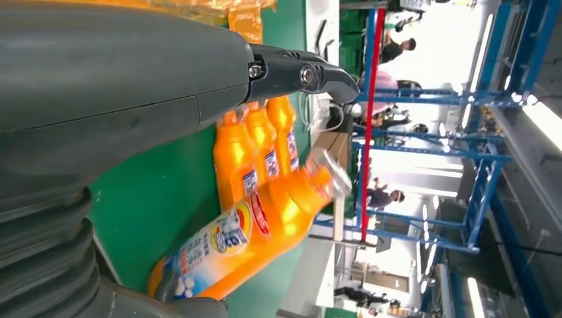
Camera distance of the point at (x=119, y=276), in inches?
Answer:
Along the camera's viewing axis, the point at (x=119, y=276) is 13.1 in out.
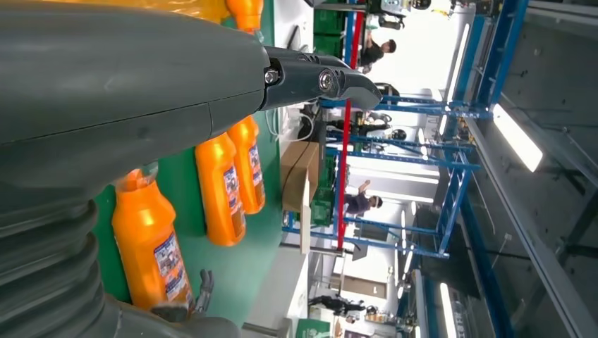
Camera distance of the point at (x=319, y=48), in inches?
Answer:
Along the camera's viewing axis, the point at (x=319, y=48) is 89.0 in out.
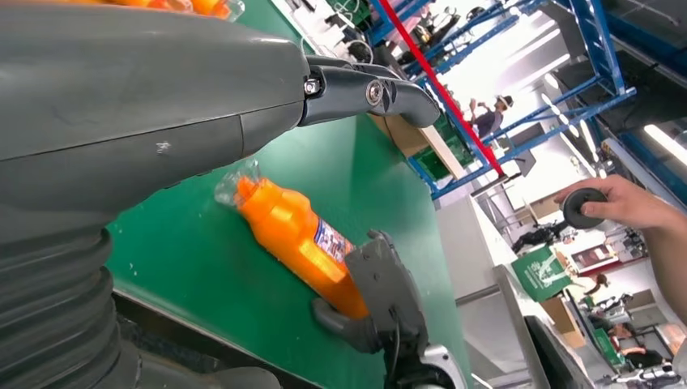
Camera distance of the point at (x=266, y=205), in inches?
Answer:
Along the camera's viewing axis, the point at (x=266, y=205) is 15.2 in out.
